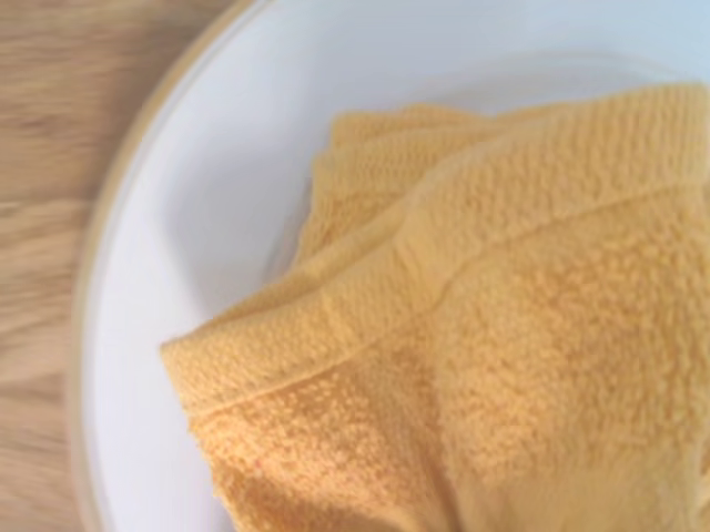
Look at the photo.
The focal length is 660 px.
### Distance between the spot at (332,95) and the spot at (279,164) please
Options: 24 millimeters | 12 millimeters
24 millimeters

### If you stretched a string from the spot at (354,32) straight to the spot at (272,157), how long would it be?
Options: 81 millimeters | 41 millimeters
41 millimeters

### Please verify whether the lens is less than 370 millimeters from the spot at (272,157).
Options: No | Yes
Yes

### How far does the camera sit from the spot at (4,80)?
Options: 137 millimeters | 193 millimeters | 69 millimeters | 97 millimeters
193 millimeters

### Less than 300 millimeters from the camera: is that where the spot at (279,164) is?
Options: No | Yes
Yes

